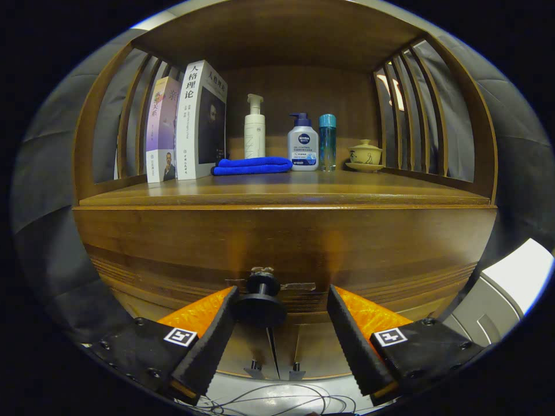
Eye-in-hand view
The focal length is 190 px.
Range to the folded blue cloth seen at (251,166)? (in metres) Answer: Looks like 0.311m.
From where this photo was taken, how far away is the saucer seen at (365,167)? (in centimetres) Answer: Approximately 35.8cm.
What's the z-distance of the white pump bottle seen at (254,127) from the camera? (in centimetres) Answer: The camera is 34.4cm from the white pump bottle seen at (254,127).
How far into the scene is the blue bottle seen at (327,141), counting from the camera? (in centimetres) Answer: Somewhere near 35.3cm.
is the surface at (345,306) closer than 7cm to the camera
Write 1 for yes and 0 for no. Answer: 0
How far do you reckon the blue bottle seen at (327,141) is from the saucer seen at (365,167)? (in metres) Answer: I get 0.101m.
